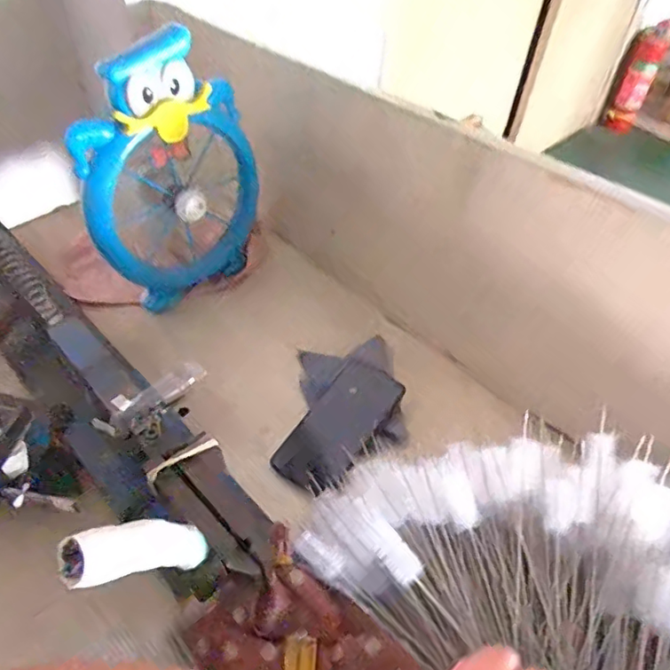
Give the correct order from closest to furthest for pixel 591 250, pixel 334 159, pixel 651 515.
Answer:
pixel 651 515 < pixel 591 250 < pixel 334 159

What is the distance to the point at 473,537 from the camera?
414 mm

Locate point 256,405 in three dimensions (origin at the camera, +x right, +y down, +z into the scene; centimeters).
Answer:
(-10.4, 9.4, 70.8)

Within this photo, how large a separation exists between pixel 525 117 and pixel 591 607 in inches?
93.57

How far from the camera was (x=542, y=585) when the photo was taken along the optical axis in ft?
1.342

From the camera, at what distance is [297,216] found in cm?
78.4

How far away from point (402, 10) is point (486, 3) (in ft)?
1.278

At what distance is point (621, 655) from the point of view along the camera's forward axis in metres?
0.392

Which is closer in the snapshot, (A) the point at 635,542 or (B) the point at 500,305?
(A) the point at 635,542

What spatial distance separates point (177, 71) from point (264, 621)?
0.548m

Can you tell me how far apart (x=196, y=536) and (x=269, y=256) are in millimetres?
516

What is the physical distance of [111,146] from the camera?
0.586 meters

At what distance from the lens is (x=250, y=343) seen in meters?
0.737

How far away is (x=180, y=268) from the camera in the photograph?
75.3 cm

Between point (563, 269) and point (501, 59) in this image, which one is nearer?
point (563, 269)

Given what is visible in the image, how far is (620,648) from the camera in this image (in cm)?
39.2

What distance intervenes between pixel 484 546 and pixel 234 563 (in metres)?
0.194

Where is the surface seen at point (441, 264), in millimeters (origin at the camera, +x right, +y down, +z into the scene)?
(137, -91, 715)

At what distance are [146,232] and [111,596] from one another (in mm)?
447

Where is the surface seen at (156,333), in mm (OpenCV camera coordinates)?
(-241, -2, 722)

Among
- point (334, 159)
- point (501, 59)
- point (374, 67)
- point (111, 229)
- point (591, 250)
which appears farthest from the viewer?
point (501, 59)

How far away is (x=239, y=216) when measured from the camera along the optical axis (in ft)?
2.577

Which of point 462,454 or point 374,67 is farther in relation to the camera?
point 374,67
